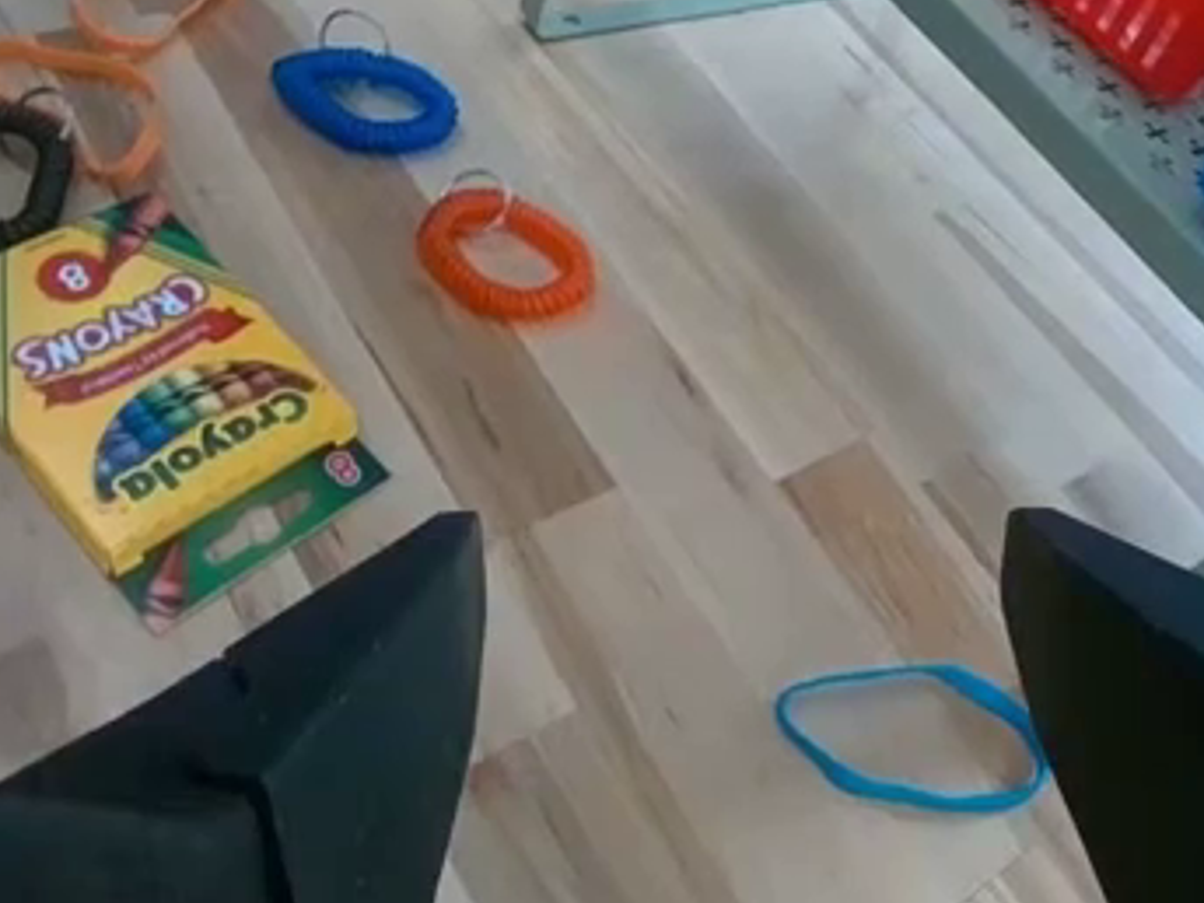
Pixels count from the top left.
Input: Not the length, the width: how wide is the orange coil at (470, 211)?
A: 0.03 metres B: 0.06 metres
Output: B: 0.06 metres
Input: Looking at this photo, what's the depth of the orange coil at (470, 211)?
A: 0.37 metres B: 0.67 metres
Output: A: 0.37 metres
